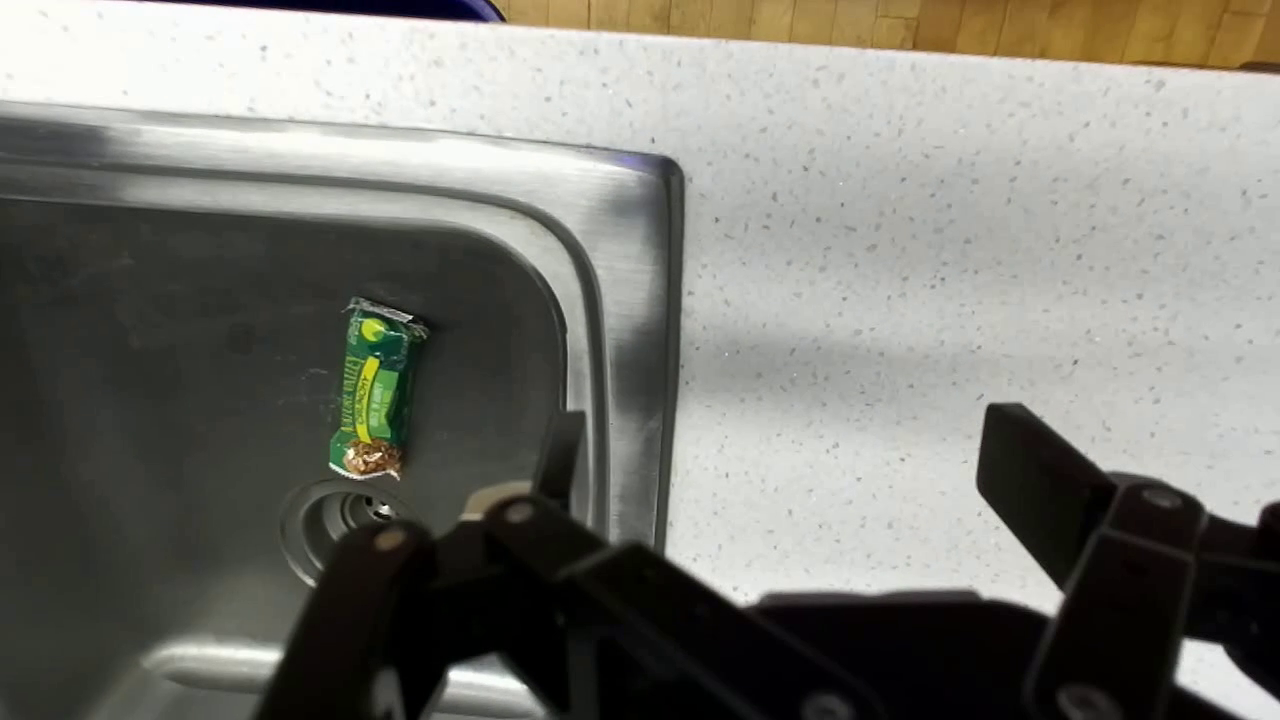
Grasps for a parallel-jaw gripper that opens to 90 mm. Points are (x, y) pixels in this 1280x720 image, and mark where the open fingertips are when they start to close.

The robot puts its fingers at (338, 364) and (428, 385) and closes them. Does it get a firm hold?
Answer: Yes

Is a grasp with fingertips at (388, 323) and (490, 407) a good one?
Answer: No

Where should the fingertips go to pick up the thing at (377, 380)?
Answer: [[337, 381], [424, 407]]

